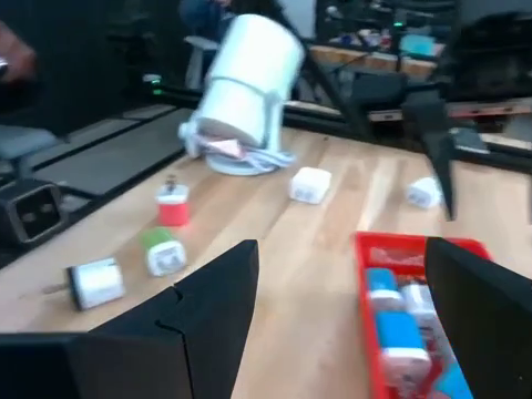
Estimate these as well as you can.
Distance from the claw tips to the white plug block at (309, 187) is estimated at 33 cm.
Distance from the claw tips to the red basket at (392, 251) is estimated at 21 cm.
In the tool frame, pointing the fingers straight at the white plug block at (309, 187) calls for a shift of 2 cm to the left and 9 cm down.
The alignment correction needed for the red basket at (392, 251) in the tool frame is 5 cm to the right and 10 cm down.
